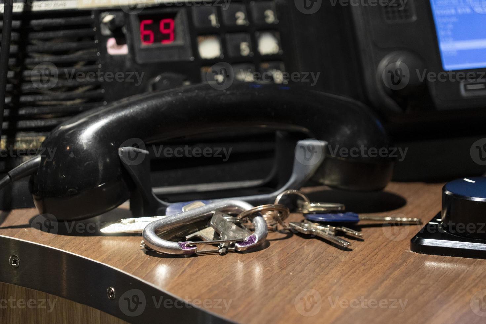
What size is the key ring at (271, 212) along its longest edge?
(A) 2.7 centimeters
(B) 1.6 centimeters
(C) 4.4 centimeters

A

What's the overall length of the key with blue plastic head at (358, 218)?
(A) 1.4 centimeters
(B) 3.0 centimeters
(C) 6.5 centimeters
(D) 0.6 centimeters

C

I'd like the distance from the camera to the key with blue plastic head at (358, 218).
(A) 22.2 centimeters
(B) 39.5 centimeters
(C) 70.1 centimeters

B

